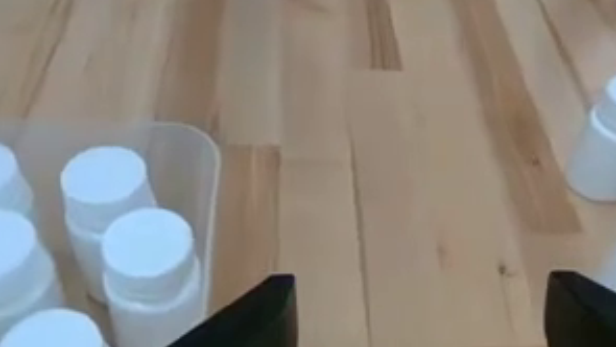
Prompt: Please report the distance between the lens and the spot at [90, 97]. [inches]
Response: about 17.8 inches

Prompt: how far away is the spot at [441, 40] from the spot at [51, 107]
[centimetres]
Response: about 28.1 centimetres

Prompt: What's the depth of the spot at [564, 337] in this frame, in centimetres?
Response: about 9.4 centimetres

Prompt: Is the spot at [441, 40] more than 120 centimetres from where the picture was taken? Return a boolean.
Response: false

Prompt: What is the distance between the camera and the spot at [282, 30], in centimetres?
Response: about 51.7 centimetres

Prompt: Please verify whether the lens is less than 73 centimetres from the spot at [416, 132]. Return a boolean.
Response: true

